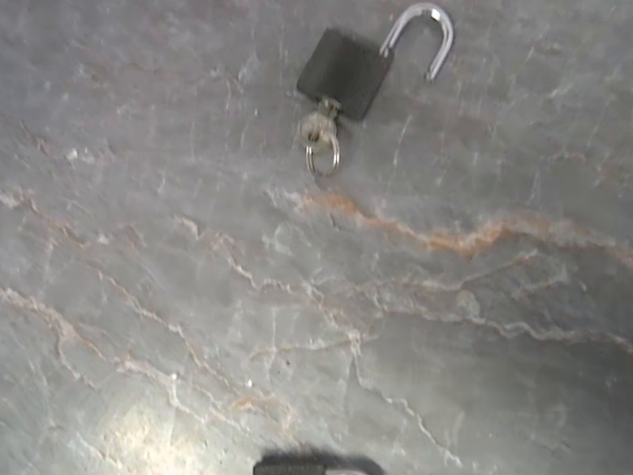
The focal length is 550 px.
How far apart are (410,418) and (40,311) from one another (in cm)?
17.2

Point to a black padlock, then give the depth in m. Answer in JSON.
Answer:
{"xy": [342, 73], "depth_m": 0.235}

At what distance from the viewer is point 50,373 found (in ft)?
0.810

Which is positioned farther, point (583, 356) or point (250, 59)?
point (250, 59)

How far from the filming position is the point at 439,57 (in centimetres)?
23.8

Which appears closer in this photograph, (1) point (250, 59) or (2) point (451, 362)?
(2) point (451, 362)

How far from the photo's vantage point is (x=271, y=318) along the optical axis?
237 millimetres

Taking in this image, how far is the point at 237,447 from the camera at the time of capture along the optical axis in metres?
0.232

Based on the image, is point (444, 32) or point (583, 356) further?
point (444, 32)

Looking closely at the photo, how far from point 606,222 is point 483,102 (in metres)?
0.066

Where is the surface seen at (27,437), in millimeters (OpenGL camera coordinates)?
(-131, -84, -245)

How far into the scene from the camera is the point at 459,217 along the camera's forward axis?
0.231m

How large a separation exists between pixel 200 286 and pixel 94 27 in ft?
0.453

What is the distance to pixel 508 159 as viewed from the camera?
232 mm

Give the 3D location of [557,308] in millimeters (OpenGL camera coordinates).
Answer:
(93, -25, -222)

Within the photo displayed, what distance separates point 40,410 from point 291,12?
0.681 feet

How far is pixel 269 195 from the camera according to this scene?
24.4cm

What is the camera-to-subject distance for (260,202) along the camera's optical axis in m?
0.244

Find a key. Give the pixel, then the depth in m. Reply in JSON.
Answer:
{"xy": [318, 127], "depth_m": 0.239}
